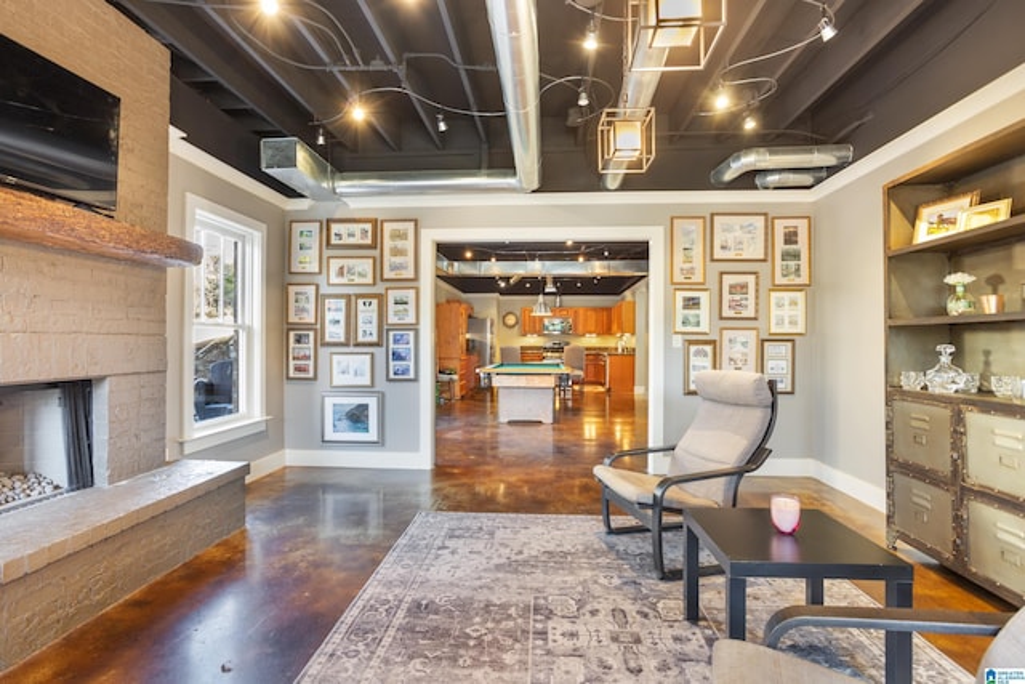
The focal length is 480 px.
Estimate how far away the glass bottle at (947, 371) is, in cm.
255.9
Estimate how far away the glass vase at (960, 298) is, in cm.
251.3
